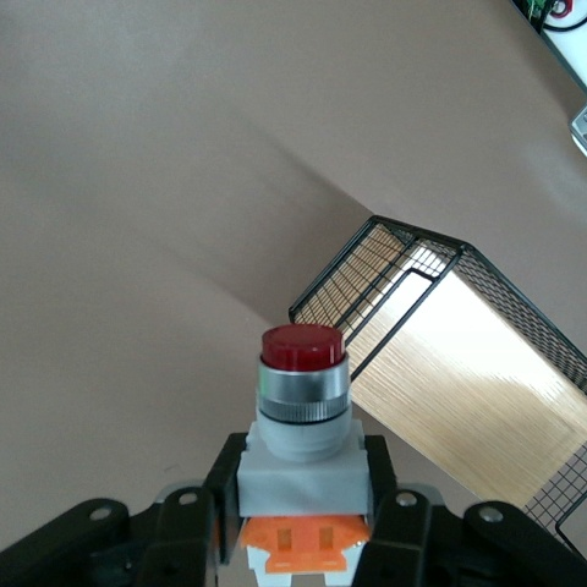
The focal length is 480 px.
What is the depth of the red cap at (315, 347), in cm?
13.0
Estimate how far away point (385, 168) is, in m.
0.550
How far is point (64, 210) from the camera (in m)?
0.502
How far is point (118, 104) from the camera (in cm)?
48.7
